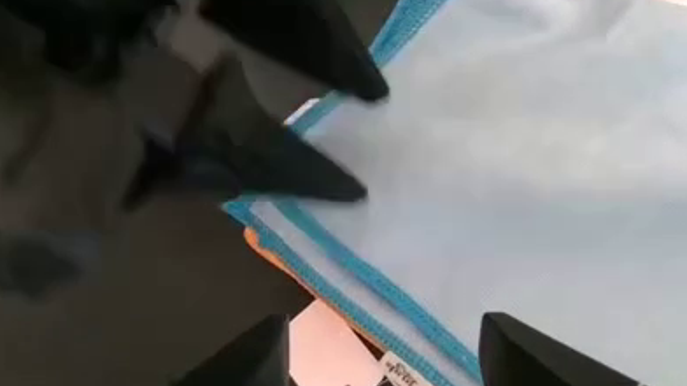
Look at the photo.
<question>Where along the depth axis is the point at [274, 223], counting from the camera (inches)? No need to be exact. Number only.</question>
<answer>10</answer>
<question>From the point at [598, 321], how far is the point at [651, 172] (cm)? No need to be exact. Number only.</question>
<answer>6</answer>
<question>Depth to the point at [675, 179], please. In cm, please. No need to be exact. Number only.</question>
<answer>22</answer>
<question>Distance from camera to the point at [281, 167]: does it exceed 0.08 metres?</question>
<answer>Yes</answer>
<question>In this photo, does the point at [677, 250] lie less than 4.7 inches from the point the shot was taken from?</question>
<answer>No</answer>
